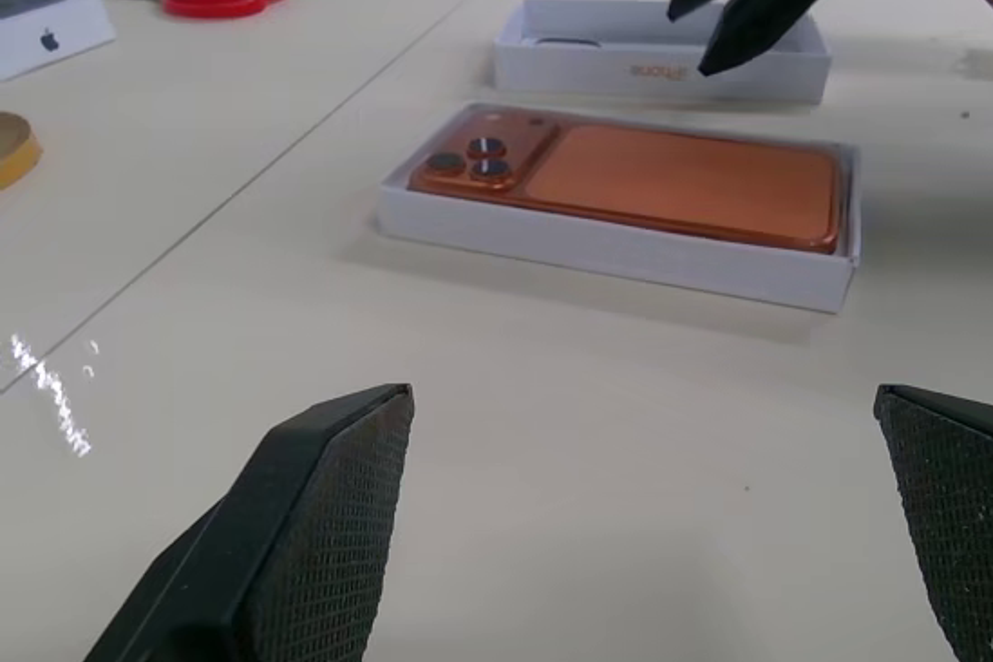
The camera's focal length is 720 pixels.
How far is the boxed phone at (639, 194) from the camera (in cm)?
27.2
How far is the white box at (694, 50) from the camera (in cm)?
37.6
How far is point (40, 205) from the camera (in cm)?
30.1
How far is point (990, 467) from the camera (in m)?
0.076
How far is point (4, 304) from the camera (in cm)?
24.8
